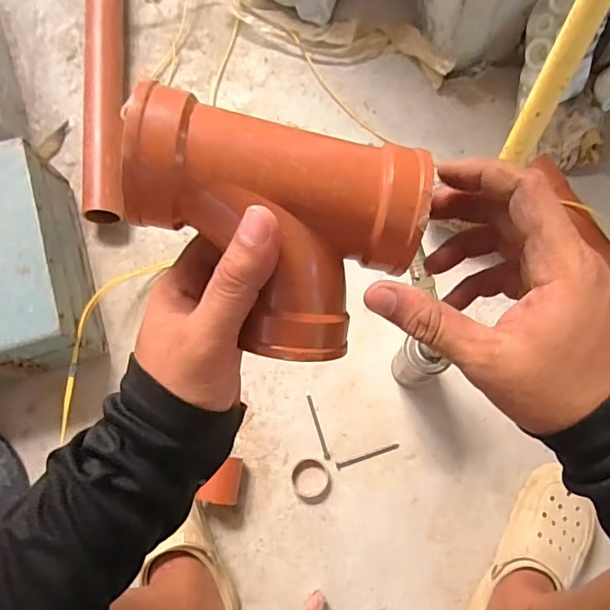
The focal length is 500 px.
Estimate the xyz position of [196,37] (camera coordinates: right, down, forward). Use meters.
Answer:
(-0.180, -0.458, 0.942)

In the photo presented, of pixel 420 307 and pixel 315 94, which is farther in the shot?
pixel 315 94

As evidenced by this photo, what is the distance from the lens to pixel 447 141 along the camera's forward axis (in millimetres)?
866

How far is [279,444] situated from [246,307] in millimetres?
566

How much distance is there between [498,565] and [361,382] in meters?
0.324

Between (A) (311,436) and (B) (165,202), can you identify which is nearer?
(B) (165,202)

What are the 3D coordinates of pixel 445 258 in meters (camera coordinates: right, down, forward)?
(0.082, -0.026, 0.281)

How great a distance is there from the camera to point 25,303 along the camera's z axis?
0.703 meters

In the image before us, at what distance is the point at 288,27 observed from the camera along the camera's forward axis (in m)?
0.925

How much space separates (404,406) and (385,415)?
0.033 metres

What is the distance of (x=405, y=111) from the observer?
0.886 meters

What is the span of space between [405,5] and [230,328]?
90.5 centimetres

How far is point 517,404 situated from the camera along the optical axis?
0.216 metres

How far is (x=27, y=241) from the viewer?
2.349 ft

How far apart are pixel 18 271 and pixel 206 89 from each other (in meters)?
0.442

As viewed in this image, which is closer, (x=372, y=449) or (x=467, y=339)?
(x=467, y=339)

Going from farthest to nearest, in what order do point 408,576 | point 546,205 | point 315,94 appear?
point 315,94
point 408,576
point 546,205

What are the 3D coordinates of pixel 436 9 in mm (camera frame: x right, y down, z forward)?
(216, -471, 830)

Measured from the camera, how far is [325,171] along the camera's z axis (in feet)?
0.747

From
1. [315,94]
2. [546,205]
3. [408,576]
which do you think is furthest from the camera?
[315,94]

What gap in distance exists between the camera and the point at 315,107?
2.943 feet

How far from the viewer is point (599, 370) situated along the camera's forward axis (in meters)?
0.200

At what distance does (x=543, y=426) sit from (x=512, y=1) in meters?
0.803
